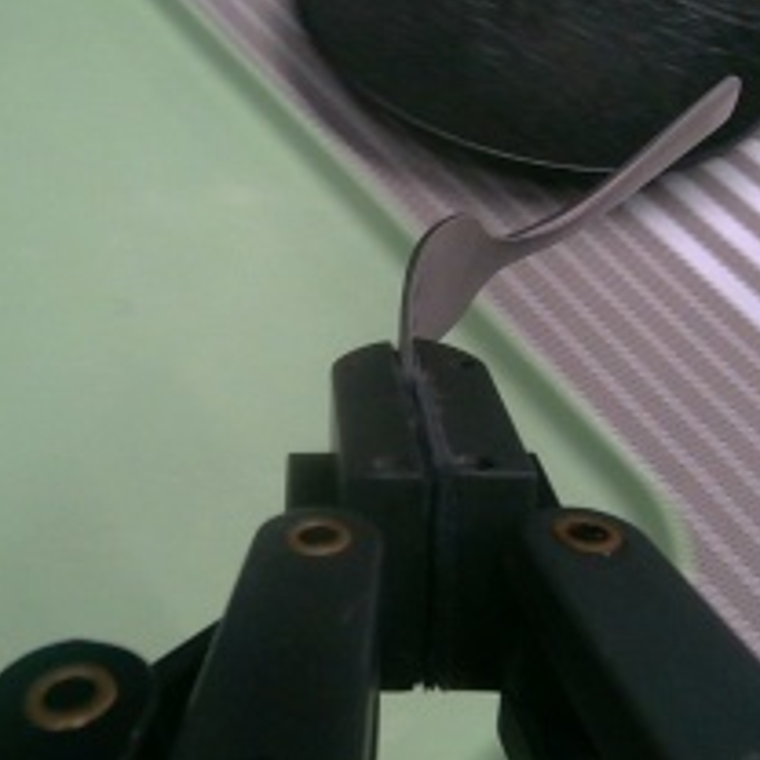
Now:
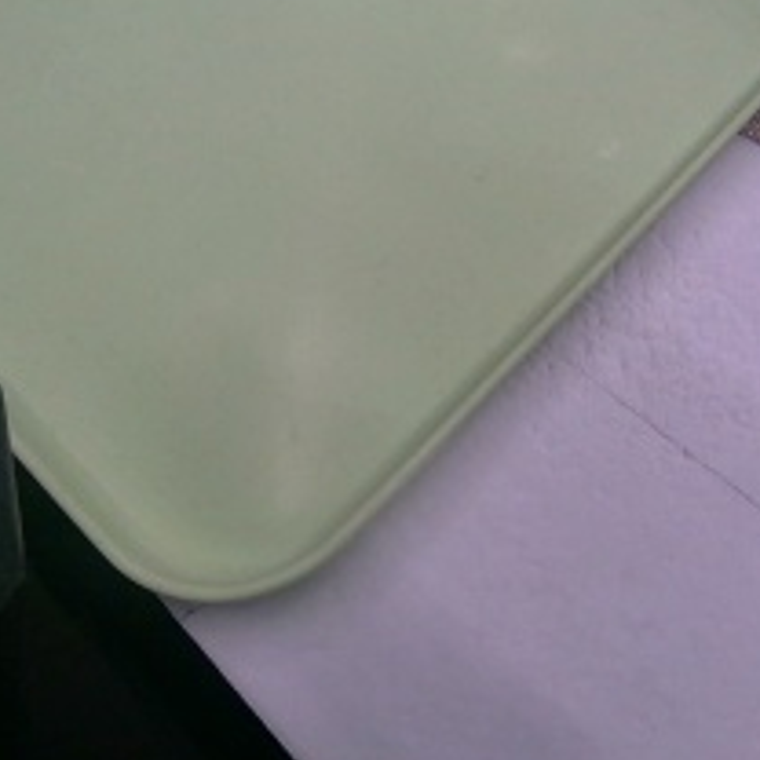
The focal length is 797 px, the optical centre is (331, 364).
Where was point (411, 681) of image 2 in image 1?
out of view
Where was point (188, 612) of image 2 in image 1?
out of view
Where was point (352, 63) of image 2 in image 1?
[141, 510]
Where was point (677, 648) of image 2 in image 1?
out of view
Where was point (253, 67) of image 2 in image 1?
[27, 484]
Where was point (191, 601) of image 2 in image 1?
out of view
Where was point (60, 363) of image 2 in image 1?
out of view
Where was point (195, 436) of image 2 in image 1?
out of view
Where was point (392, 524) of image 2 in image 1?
out of view
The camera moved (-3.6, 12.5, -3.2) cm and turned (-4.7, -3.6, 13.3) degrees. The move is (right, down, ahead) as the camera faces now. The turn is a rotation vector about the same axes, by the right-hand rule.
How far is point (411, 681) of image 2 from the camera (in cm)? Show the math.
Same point in image 1: out of view, so can't triangulate
Depth by eye ≈ 16.6 cm
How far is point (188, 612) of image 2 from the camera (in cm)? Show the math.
Same point in image 1: out of view, so can't triangulate
Depth by eye ≈ 17.5 cm
